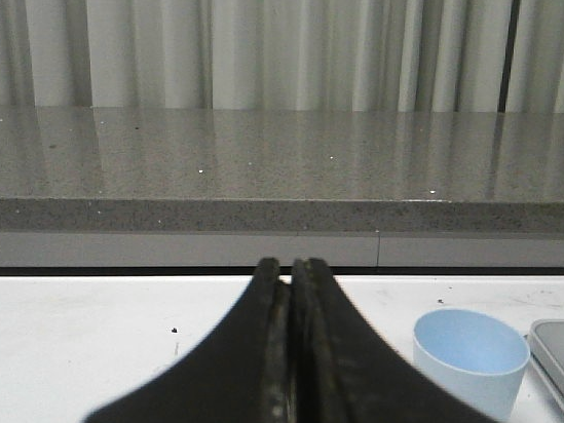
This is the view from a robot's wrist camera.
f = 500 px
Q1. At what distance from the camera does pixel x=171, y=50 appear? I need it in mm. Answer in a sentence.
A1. The distance from the camera to pixel x=171, y=50 is 1081 mm.

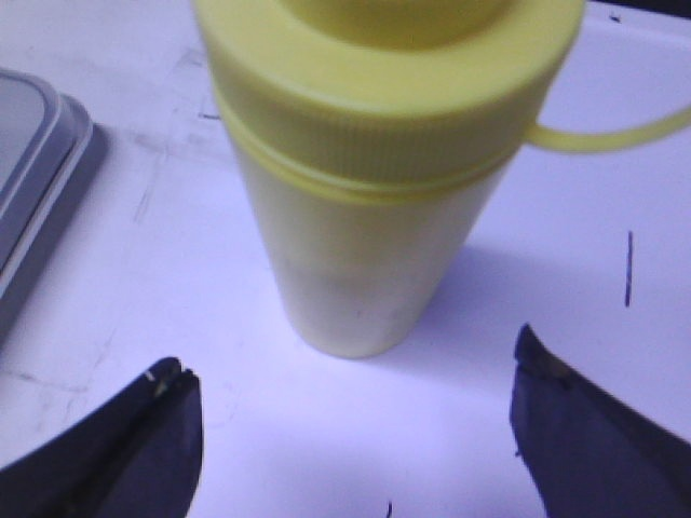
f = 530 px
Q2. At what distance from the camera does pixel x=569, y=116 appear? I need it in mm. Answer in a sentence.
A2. The distance from the camera to pixel x=569, y=116 is 276 mm.

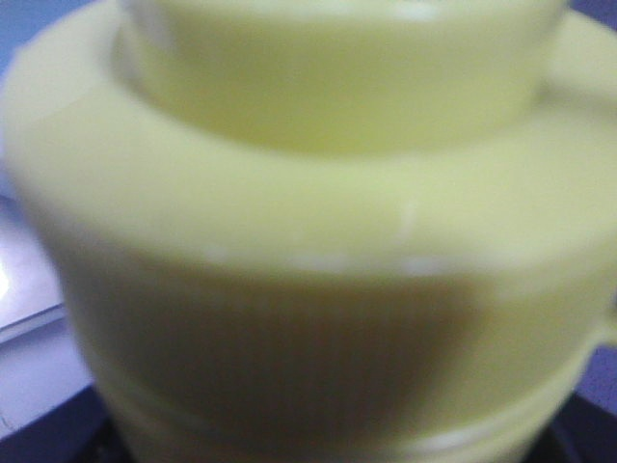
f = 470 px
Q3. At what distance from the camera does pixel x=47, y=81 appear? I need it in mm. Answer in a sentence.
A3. The distance from the camera to pixel x=47, y=81 is 242 mm.

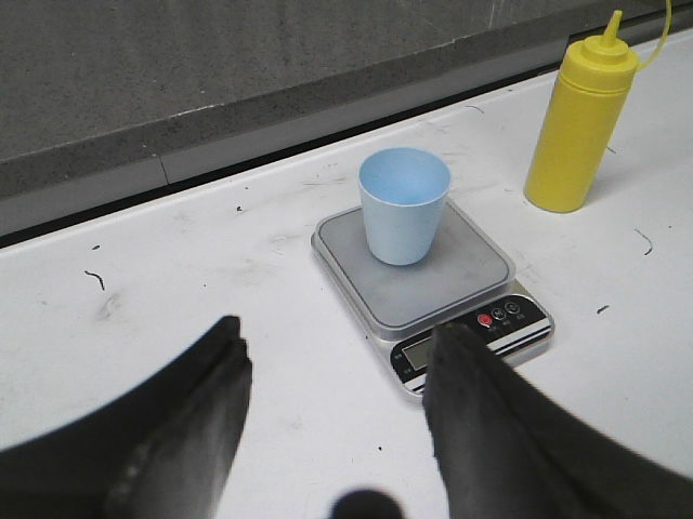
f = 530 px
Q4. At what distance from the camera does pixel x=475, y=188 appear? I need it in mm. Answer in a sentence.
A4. The distance from the camera to pixel x=475, y=188 is 595 mm.

